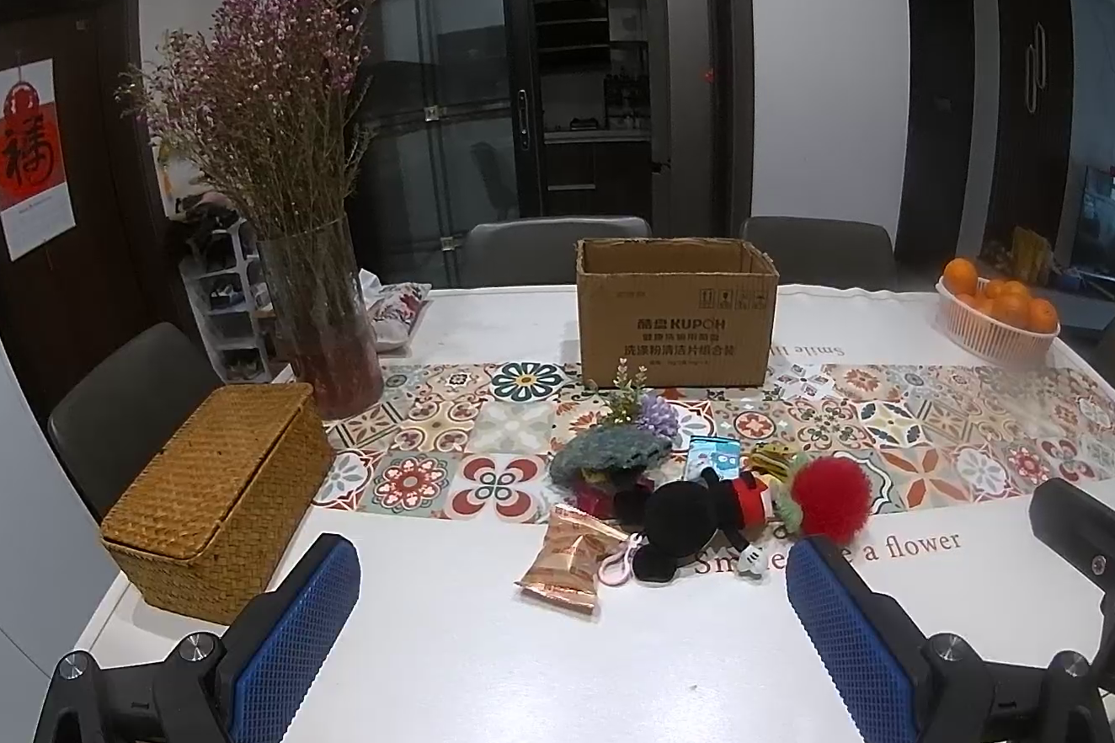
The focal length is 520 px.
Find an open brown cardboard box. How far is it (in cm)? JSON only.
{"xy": [676, 325], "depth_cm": 58.8}
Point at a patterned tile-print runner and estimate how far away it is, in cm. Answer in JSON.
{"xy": [916, 426], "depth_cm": 53.8}
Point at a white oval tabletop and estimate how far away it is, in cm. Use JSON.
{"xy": [495, 704], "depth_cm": 31.2}
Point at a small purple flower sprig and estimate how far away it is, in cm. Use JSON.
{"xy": [651, 414], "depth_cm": 51.1}
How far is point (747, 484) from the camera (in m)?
0.40
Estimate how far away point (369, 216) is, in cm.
184.0
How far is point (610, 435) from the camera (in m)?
0.47
